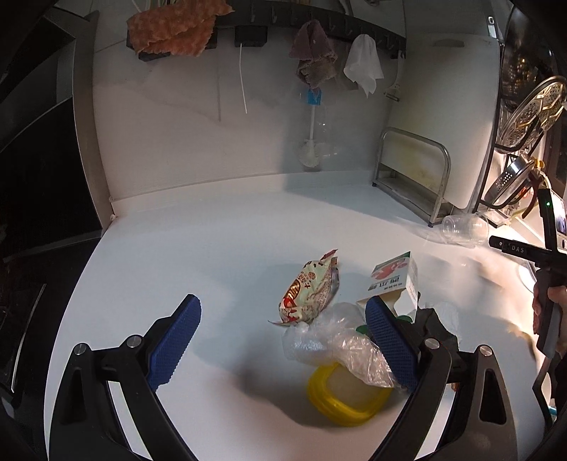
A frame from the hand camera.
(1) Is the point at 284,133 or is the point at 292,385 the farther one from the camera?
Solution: The point at 284,133 is more distant.
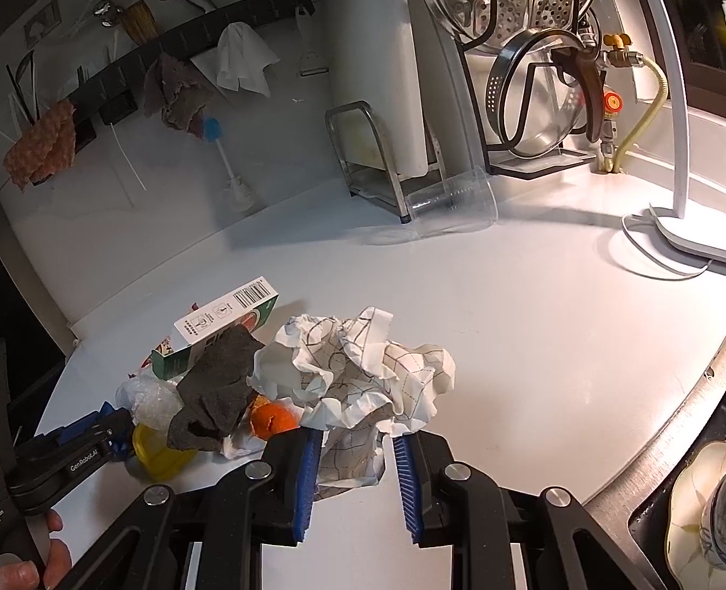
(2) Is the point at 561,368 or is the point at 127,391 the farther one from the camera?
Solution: The point at 127,391 is more distant.
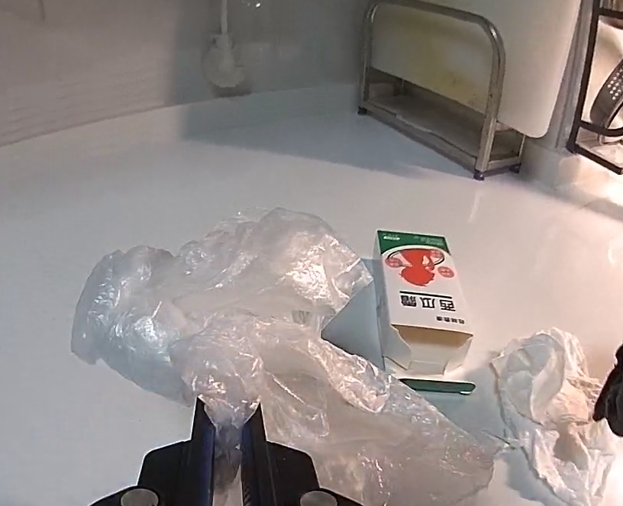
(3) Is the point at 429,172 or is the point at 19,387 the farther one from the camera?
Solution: The point at 429,172 is more distant.
